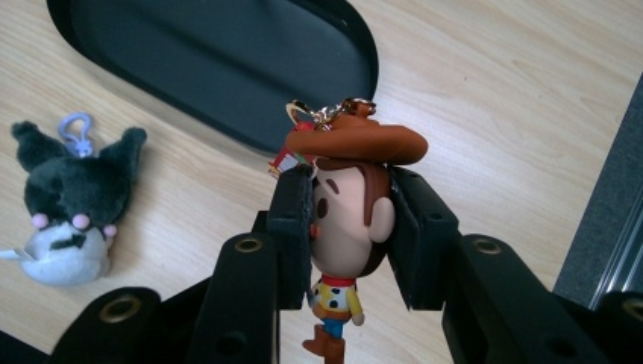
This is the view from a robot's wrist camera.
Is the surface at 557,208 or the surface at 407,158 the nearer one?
the surface at 407,158
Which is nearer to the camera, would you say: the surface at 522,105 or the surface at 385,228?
the surface at 385,228
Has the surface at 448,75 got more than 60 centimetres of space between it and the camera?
no
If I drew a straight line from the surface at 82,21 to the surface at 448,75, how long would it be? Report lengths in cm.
34.4 centimetres
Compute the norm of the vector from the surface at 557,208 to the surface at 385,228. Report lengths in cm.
30.1 centimetres
